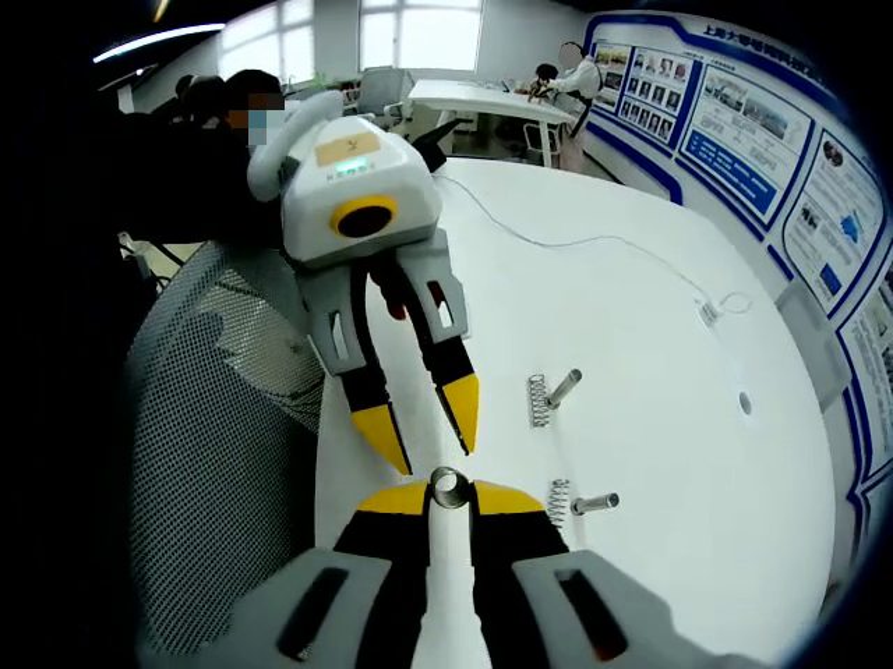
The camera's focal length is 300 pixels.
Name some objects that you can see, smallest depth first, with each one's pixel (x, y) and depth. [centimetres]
1. metal spring: [560, 489], 22.7 cm
2. metal spring: [540, 413], 26.6 cm
3. white desk: [449, 98], 137.2 cm

